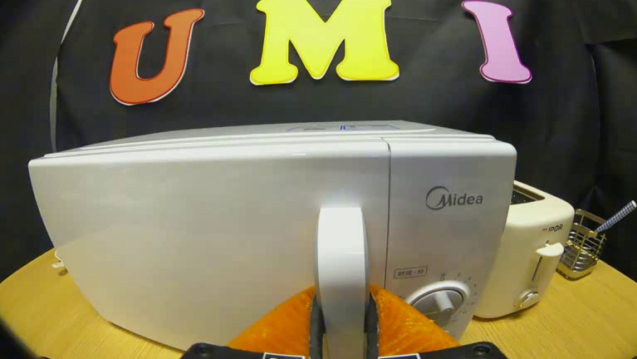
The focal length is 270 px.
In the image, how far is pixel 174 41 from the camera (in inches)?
20.62

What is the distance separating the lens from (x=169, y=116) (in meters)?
0.554

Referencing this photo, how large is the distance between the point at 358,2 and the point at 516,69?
1.489 ft

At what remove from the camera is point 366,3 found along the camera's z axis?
0.518 meters

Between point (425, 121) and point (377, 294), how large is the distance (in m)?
0.519

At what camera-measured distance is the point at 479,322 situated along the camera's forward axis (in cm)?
22.5

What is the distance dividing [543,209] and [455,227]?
6.30 inches

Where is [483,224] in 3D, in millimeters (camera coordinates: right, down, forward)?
(86, 28, 119)

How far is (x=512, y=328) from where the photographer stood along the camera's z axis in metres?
0.195

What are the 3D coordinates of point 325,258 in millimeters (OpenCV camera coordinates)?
(2, 36, 103)

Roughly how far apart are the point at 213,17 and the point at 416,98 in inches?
22.17

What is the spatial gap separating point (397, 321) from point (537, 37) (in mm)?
860

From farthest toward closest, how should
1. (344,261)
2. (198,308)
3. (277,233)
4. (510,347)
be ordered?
(510,347) > (198,308) > (277,233) > (344,261)

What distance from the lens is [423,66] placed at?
1.722 ft

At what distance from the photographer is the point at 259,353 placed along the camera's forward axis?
0.070 meters

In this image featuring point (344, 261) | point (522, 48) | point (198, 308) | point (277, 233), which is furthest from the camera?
point (522, 48)

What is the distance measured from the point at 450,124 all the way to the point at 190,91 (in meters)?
0.616

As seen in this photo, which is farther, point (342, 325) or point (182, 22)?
point (182, 22)

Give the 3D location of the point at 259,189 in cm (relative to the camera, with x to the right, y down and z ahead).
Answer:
(-2.7, 0.5, 11.8)

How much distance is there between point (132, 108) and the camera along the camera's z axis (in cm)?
53.9

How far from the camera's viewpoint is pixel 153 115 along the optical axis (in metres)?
0.549

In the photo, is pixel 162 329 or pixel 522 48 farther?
pixel 522 48
